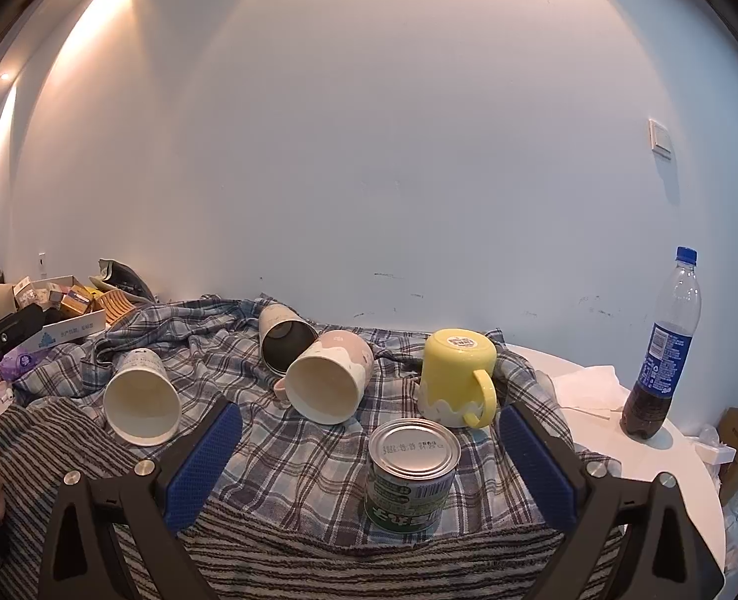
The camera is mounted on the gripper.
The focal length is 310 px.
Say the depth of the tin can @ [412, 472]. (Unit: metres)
0.169 metres
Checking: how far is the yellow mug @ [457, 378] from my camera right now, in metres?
0.300 metres
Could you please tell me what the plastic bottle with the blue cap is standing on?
A white table
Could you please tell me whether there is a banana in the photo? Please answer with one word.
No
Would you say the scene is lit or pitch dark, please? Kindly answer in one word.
Lit
